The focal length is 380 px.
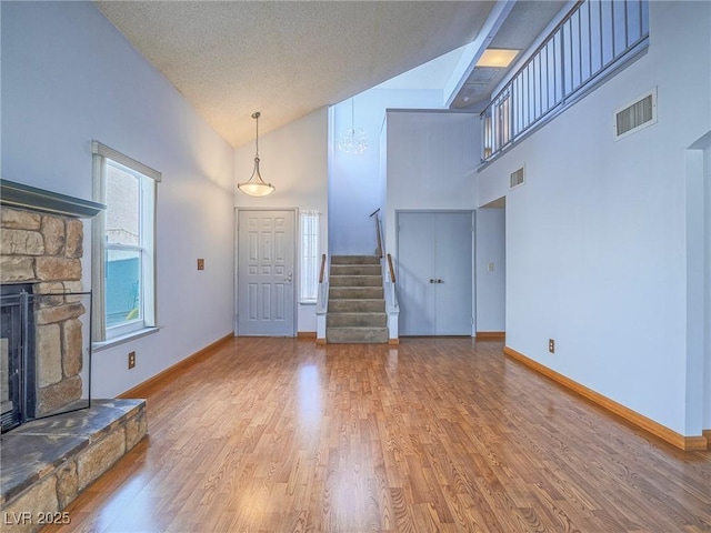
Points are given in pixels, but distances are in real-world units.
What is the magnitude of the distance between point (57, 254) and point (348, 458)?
6.94 feet

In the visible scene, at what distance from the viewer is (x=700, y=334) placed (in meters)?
2.34

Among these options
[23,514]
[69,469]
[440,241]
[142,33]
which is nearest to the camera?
[23,514]

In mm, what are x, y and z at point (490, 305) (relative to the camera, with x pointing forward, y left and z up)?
(6047, -2129, -622)

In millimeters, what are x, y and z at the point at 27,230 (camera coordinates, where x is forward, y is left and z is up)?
(2059, 1763, 194)

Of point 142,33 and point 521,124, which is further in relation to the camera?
point 521,124

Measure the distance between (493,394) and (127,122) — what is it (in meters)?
3.91

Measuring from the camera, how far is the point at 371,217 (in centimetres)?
809

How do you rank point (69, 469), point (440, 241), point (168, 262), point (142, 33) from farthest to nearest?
1. point (440, 241)
2. point (168, 262)
3. point (142, 33)
4. point (69, 469)

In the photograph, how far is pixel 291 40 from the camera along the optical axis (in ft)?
13.0

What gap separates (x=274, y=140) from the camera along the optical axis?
6.18 metres

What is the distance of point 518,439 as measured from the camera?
2486 mm

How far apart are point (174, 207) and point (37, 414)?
2.44m

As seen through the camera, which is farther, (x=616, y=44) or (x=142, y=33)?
(x=616, y=44)

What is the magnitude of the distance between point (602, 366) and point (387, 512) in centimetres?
232

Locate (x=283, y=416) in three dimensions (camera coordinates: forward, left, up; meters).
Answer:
(2.87, 0.54, -1.13)

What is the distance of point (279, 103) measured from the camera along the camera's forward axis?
17.6 feet

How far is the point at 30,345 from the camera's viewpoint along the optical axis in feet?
7.02

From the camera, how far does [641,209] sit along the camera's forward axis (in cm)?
270

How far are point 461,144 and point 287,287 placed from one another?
11.8ft

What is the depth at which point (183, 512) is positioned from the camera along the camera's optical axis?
5.70ft

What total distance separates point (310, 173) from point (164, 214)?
2792 mm

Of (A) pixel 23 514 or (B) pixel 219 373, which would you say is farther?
(B) pixel 219 373
